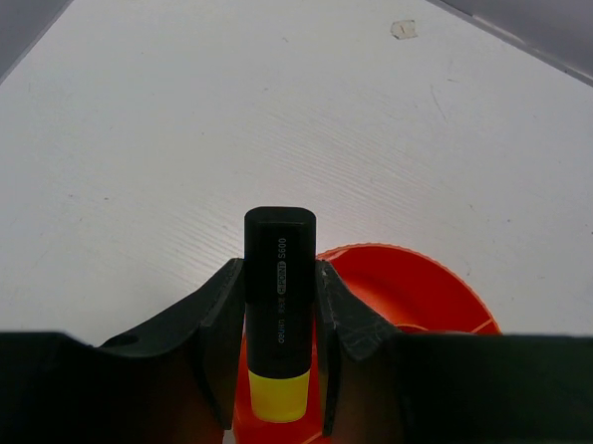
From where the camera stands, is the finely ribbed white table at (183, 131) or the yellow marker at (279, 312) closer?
yellow marker
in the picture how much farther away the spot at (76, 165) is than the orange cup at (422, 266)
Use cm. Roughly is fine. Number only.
7
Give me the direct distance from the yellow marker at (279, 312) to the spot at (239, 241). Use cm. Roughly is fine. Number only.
16
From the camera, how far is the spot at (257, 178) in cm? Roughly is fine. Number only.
31
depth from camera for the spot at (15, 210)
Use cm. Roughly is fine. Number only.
27
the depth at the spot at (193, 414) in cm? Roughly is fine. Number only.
7
